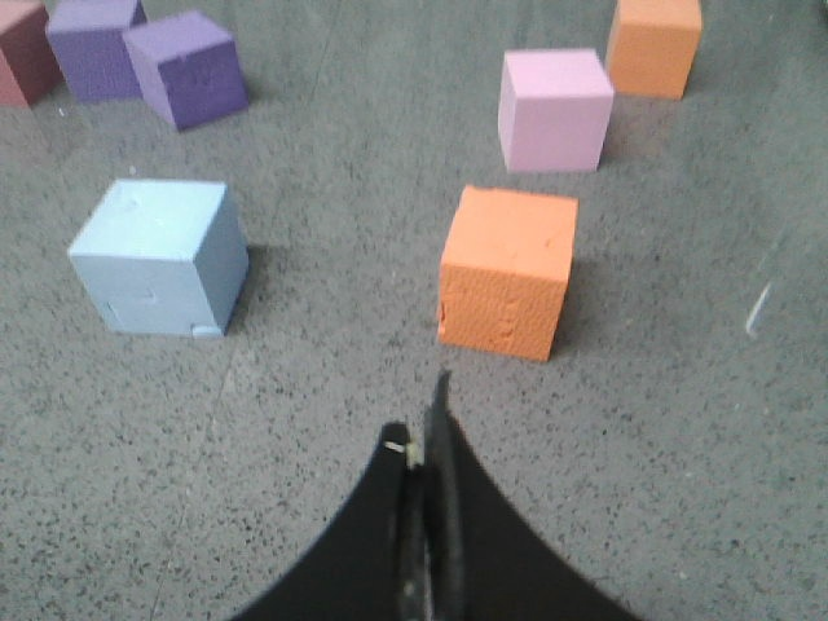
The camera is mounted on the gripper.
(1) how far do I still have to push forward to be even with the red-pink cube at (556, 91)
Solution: About 325 mm, forward only.
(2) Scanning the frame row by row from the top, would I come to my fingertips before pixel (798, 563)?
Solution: Yes.
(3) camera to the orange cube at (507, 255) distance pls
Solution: About 298 mm.
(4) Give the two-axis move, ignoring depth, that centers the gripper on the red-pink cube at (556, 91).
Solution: Adjust 87 mm right and 50 mm up.
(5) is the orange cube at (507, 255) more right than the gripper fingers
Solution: yes
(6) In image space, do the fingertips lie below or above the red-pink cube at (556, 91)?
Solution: The fingertips appear below the red-pink cube at (556, 91) in the image.
